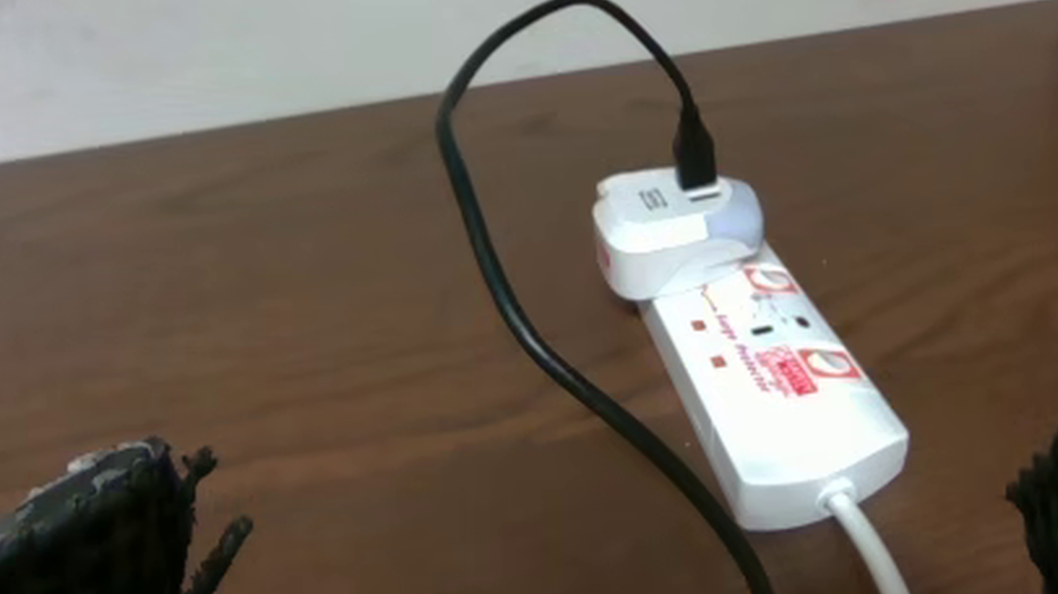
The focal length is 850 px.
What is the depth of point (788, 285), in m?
0.350
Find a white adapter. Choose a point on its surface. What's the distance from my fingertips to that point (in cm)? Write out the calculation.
Where the fingertips would meet: at (589, 517), depth ≈ 9.5 cm
White adapter: at (678, 235), depth ≈ 34.1 cm
Forward = object depth − fingertip depth = 34.1 − 9.5 = 24.6 cm
Right of the fingertips ≈ 3.5 cm
Down from the fingertips ≈ -2.3 cm
Straight-line distance = √(forward² + right² + down²) = √(24.6² + 3.5² + (-2.3)²) = 25.0 cm
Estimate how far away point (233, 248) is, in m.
0.459
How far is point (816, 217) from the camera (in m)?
0.440
